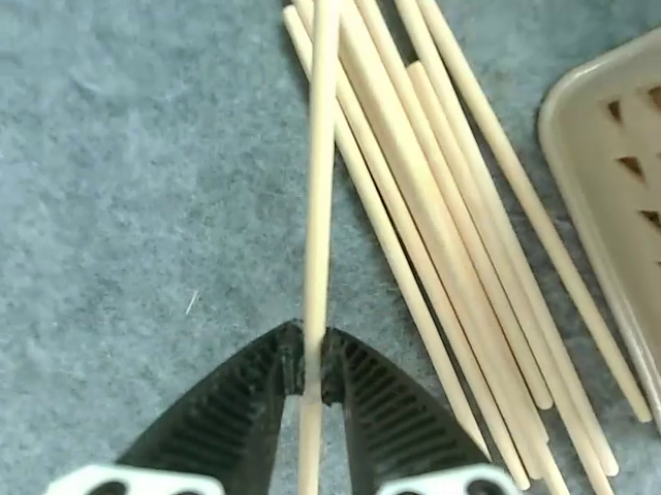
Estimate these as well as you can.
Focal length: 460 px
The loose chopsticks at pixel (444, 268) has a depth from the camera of 15.1cm.
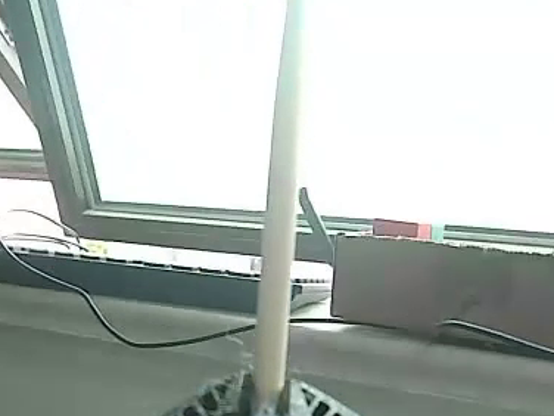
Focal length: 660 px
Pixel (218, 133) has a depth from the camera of 83.9cm.
